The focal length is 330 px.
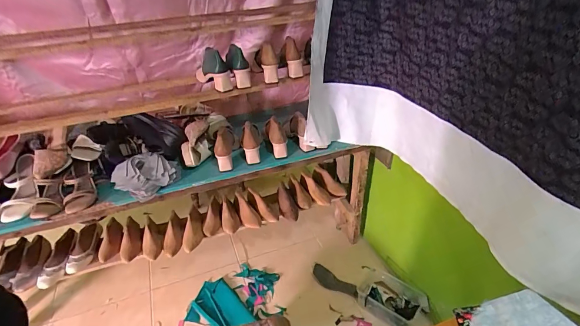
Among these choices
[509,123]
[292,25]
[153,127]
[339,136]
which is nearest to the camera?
[509,123]

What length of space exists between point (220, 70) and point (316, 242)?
98.5cm

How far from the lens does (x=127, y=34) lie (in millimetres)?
1079

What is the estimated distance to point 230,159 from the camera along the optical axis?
1167 millimetres

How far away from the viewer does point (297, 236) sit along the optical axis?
1.734 m

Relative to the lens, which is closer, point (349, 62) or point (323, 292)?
point (349, 62)

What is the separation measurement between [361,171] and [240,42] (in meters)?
0.761

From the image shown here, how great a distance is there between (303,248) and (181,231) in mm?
604

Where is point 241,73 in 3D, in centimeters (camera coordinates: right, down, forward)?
(-17.3, -31.7, 118.0)

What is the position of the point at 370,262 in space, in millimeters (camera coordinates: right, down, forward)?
(372, 459, 1537)

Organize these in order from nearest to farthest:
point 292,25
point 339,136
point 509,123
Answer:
point 509,123, point 292,25, point 339,136

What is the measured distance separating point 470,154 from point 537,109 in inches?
8.21

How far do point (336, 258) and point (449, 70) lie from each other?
100.1cm

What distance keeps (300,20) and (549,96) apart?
929 millimetres

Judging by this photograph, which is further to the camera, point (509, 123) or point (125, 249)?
point (125, 249)

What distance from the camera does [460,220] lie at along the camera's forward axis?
124.2cm

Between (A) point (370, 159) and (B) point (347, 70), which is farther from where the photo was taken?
(A) point (370, 159)

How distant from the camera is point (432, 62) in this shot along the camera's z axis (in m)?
1.030

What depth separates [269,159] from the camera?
122.2 cm

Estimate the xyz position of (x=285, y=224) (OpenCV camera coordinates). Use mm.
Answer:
(-24, 334, 1803)

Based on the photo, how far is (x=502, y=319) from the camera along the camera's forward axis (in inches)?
22.94

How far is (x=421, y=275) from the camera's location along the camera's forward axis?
1.387 meters

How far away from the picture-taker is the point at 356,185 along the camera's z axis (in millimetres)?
1497
